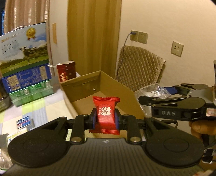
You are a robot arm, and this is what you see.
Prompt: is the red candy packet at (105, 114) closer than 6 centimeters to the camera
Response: No

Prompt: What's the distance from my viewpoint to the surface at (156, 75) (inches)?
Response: 25.5 inches

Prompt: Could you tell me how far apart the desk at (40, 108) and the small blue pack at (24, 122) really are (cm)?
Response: 12.6 centimeters

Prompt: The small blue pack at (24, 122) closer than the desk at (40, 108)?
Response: Yes

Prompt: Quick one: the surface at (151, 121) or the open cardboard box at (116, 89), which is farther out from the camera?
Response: The open cardboard box at (116, 89)

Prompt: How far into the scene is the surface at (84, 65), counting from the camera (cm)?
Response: 80.0 centimeters

